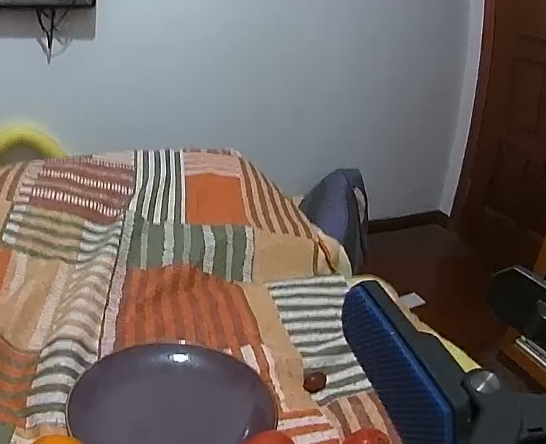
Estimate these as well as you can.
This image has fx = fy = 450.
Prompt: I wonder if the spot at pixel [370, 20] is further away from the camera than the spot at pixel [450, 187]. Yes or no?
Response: no

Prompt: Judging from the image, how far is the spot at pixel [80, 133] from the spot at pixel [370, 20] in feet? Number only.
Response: 4.3

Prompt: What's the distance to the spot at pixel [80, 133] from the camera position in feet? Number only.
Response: 4.7

